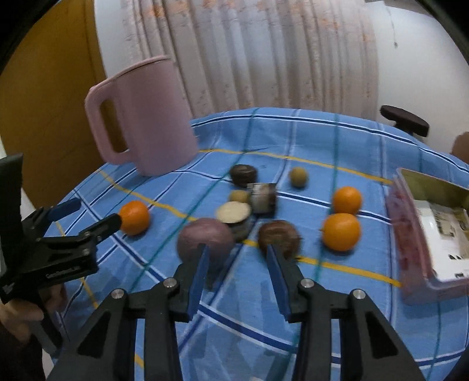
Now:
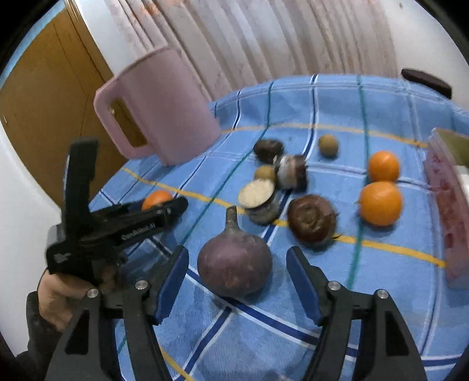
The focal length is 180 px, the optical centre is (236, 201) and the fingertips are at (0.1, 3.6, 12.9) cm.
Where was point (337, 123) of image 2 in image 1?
[310, 157]
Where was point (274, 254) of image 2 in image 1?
[243, 269]
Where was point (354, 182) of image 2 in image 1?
[319, 212]
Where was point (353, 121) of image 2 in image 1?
[325, 156]
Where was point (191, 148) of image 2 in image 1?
[170, 162]
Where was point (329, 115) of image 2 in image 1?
[304, 149]
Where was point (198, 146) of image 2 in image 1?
[175, 161]
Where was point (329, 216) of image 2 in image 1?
[294, 239]
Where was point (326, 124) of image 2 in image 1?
[299, 156]
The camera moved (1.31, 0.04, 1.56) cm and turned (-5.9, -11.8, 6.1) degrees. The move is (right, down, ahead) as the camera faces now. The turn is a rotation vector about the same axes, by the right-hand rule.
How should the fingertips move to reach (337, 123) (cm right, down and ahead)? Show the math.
In image 1: (310, 157)
Lens distortion: too large to triangulate
Depth by eye ≈ 20.5 cm
Right of the camera ≈ 14.1 cm
Down from the camera ≈ -10.9 cm
Offset = (right, down, depth) − fingertips = (14.1, -10.9, 20.5) − (0.1, 3.6, 12.9) = (14.0, -14.5, 7.6) cm
Would closing now pinch that exact spot? no
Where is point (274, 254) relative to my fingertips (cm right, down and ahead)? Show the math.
In image 1: (243, 269)
Lens distortion: small
With the camera's turn undone = (243, 269) rotated by (5.9, 11.8, -6.1) degrees = (286, 247)
Disparity in x = 286 − 274 = 12 px
Pixels from centre = 286 − 236 = 50 px
Depth = (focal length × move right − pixels from centre × move ahead) / disparity = (180 × 1.31 − 50 × 1.56) / 12 = (235.8 − 78) / 12 = 157.8 / 12 = 13.2 cm
Right of the camera ≈ 2.9 cm
Down from the camera ≈ 4.0 cm
Offset = (right, down, depth) − fingertips = (2.9, 4.0, 13.2) − (0.1, 3.6, 12.9) = (2.8, 0.4, 0.3) cm
Would closing now pinch that exact spot? maybe
